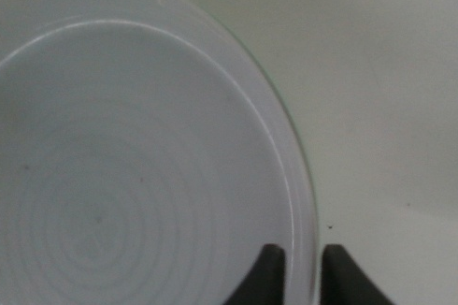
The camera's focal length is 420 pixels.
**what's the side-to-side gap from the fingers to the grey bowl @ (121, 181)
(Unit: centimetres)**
7.2 to the left

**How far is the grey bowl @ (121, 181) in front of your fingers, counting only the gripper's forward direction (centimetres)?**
5.9

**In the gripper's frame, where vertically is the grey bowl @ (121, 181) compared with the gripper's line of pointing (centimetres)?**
0.3 up

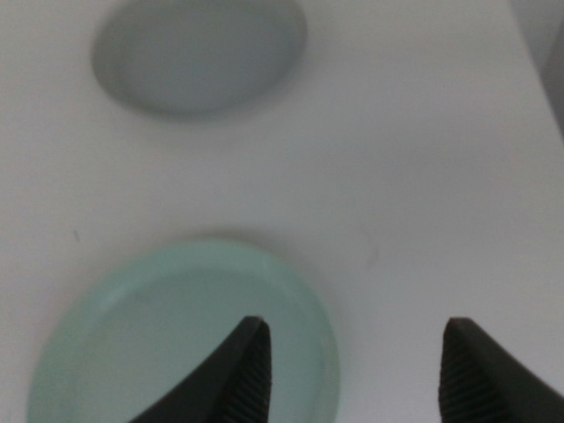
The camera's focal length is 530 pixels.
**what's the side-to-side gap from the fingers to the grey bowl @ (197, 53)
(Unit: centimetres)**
11.9 to the left

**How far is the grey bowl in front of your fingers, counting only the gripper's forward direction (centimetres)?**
37.3

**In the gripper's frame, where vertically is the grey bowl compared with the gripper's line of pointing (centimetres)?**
3.9 up

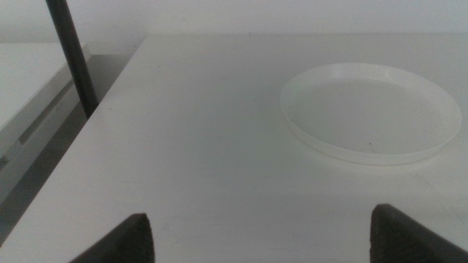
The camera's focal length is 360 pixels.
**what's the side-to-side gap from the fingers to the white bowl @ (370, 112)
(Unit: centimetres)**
12.7 to the right

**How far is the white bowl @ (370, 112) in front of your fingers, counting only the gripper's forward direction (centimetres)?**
28.3

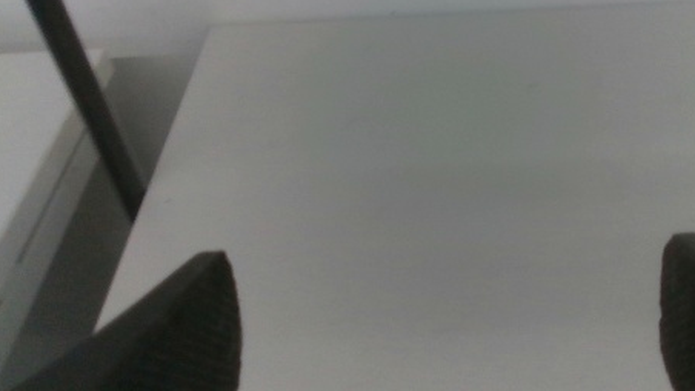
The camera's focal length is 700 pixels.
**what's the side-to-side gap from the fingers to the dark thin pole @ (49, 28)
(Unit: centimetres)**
21.7 to the left

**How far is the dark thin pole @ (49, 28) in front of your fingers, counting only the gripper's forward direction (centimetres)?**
28.1

